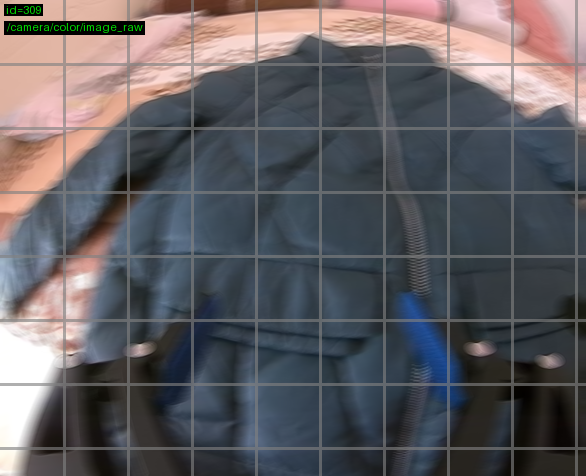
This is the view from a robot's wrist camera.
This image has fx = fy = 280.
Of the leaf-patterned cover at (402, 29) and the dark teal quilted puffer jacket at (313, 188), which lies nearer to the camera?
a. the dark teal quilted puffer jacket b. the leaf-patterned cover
a
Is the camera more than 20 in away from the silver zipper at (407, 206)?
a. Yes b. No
b
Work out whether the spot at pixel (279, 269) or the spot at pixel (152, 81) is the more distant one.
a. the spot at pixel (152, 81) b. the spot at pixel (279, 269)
a
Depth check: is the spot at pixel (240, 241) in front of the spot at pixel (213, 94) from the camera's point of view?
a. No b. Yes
b
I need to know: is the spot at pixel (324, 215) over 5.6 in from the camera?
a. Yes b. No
a
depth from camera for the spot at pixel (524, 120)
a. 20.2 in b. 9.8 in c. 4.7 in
b
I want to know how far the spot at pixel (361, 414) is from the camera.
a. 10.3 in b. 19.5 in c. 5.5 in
c
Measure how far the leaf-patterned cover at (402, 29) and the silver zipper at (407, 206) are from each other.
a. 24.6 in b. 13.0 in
a
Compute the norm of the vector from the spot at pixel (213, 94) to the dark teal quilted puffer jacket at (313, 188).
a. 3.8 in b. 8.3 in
b
